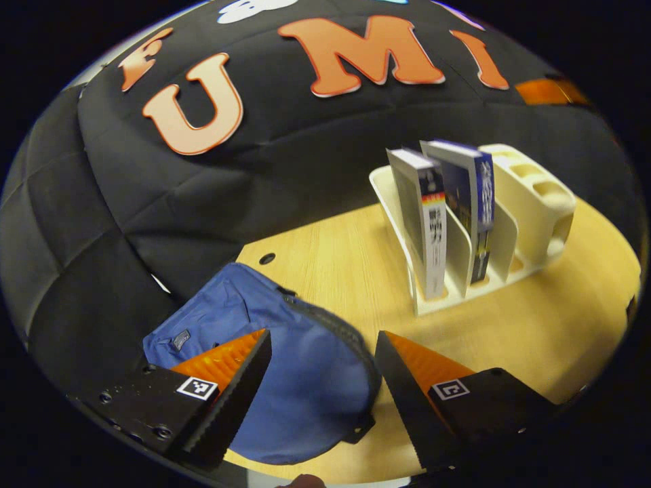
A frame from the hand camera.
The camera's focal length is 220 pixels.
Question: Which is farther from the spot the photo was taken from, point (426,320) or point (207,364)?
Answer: point (426,320)

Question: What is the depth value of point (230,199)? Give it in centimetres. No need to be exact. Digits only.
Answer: 61

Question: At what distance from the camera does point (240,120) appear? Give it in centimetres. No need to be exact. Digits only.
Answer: 43

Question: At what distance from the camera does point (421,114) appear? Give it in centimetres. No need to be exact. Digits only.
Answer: 44

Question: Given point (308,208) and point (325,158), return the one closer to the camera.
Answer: point (325,158)

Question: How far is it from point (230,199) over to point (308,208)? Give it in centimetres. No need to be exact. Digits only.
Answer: 25

